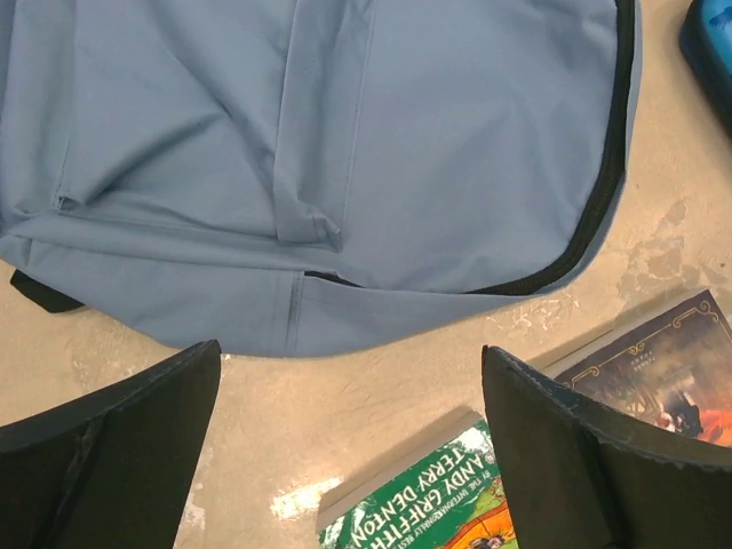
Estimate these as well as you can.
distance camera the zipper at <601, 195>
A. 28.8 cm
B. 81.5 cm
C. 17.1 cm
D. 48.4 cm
A
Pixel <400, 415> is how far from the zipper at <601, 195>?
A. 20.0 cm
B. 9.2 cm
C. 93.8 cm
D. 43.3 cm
A
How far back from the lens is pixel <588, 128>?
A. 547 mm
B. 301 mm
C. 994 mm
B
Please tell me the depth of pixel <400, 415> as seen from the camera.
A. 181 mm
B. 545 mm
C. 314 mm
C
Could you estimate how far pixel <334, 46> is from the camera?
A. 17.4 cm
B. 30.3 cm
B
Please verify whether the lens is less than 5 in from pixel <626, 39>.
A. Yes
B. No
B
